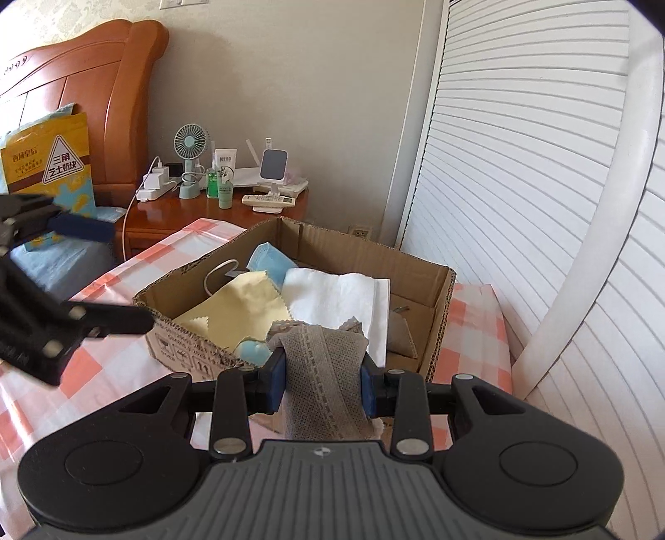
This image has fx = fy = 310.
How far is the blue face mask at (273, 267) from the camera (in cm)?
34.2
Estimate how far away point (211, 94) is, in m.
0.81
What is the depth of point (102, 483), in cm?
3.6
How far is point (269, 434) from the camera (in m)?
0.24
